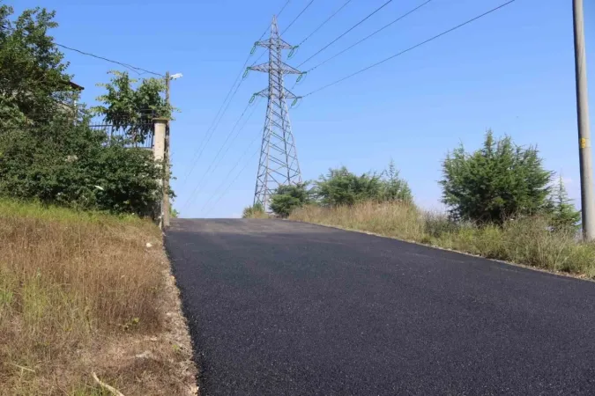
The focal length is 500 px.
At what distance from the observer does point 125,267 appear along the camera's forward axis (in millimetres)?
6145

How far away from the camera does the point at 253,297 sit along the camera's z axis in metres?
6.53

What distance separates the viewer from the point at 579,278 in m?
8.66

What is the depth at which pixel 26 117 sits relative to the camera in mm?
16219

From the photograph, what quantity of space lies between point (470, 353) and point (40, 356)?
11.9 feet

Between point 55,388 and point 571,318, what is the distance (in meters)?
5.46

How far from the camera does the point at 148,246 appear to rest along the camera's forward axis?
10484mm

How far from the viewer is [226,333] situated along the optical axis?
16.4ft

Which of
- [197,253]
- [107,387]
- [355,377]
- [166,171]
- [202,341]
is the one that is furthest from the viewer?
[166,171]

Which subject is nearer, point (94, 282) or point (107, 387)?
point (107, 387)

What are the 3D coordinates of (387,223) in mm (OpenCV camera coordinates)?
(3009, 870, 16797)

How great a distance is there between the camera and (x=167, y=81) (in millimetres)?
22469

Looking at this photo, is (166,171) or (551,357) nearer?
(551,357)

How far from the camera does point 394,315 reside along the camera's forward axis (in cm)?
578

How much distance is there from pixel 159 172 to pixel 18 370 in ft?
36.1

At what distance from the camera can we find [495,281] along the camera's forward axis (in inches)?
316

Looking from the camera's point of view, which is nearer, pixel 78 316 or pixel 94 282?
pixel 78 316

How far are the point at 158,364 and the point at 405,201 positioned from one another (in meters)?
18.0

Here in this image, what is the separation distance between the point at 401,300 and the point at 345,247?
554 centimetres

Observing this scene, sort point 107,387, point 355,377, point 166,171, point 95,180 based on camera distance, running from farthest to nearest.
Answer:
1. point 166,171
2. point 95,180
3. point 355,377
4. point 107,387

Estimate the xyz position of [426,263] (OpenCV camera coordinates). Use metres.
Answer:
(2.46, 1.26, 9.61)

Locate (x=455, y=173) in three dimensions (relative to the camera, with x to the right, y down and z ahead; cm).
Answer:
(430, -66, 1366)

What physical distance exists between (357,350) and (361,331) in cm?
59
